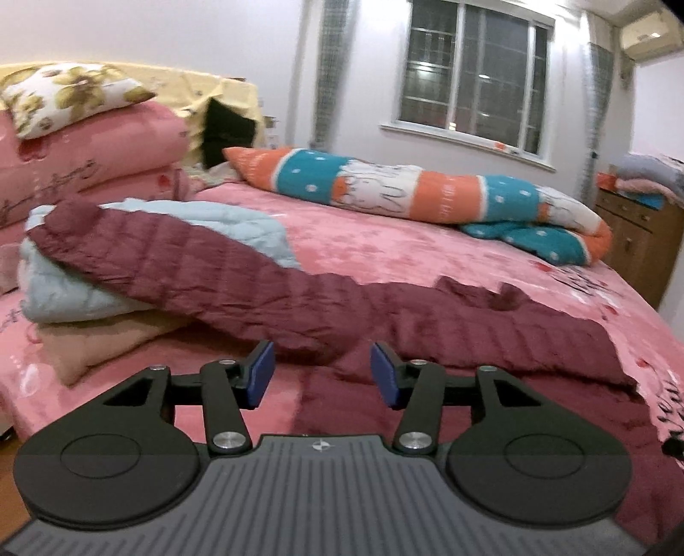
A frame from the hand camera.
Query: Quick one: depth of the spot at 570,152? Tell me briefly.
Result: In camera coordinates, the spot at 570,152 has a depth of 1759 mm.
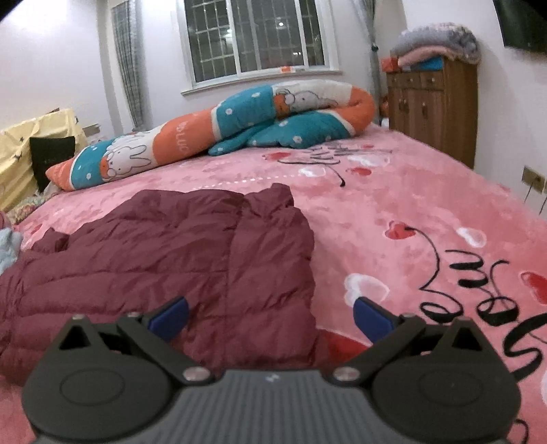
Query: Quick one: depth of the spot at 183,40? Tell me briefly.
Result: In camera coordinates, the spot at 183,40 has a depth of 1658 mm.
